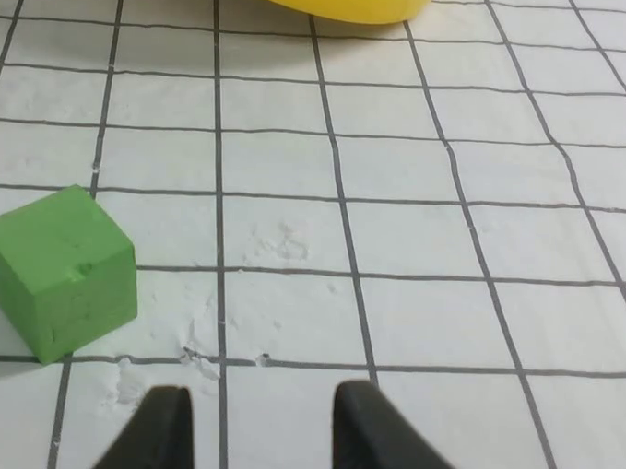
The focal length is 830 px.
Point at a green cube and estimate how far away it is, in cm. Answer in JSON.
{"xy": [57, 275], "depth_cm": 23.9}
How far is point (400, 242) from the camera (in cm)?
30.5
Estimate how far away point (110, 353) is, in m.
0.263
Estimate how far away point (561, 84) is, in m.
0.384
